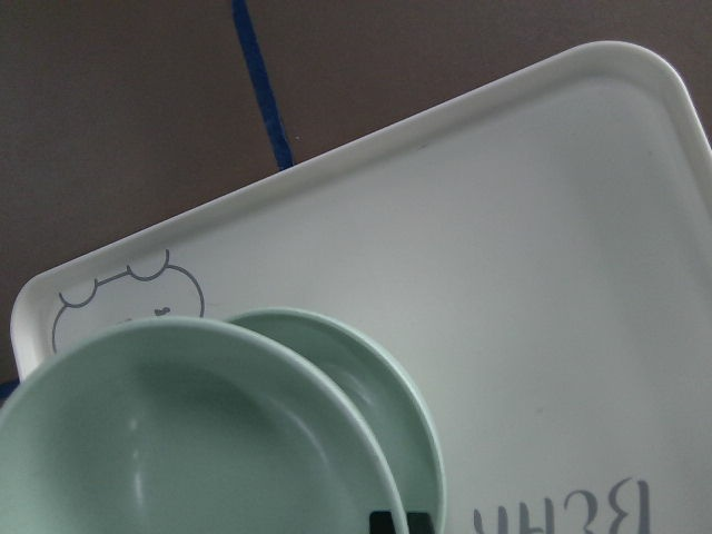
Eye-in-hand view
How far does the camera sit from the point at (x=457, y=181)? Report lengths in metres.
0.245m
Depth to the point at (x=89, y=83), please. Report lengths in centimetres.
31.8cm
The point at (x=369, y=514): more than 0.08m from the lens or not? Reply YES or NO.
YES
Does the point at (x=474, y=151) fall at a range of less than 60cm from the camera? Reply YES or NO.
YES
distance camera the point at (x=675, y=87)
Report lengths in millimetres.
216mm
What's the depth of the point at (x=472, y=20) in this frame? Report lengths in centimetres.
24.8cm
